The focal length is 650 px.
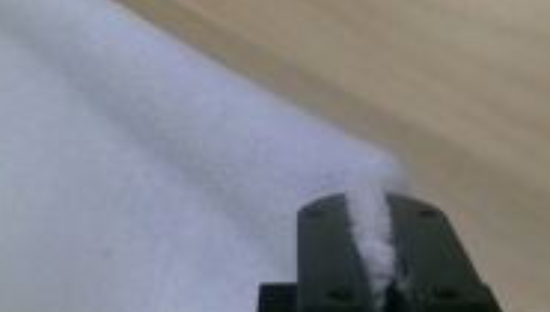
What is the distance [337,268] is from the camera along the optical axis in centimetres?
8.4

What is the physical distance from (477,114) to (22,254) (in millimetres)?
157

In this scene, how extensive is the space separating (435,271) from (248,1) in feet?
0.72

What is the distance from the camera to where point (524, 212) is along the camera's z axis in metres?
0.19

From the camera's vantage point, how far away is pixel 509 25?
0.23 metres

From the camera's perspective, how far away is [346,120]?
0.23 m

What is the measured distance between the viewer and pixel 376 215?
111 millimetres

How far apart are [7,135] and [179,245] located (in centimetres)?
9.3

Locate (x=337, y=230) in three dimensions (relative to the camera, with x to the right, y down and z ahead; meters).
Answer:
(0.009, 0.011, 0.096)

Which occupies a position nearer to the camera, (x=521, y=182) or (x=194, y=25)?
(x=521, y=182)

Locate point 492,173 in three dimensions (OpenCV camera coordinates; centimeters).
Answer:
(6.8, 0.6, 19.9)

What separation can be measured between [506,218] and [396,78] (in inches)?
2.71

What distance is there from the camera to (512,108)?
0.21 m

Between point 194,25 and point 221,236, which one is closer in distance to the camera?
point 221,236

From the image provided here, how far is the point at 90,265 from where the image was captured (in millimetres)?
201

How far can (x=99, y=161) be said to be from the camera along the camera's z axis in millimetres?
214

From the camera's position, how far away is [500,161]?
201 millimetres

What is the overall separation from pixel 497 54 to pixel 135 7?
165mm

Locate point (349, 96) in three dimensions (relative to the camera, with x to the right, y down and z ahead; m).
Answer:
(0.027, -0.021, 0.235)
